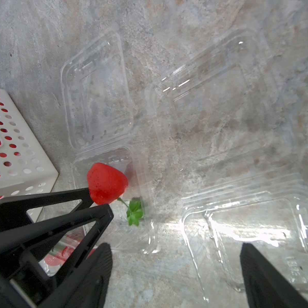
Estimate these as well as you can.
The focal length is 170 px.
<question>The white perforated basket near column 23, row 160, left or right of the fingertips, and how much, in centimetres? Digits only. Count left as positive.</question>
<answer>22.1</answer>
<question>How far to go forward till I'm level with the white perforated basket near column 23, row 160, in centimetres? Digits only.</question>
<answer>15.0</answer>
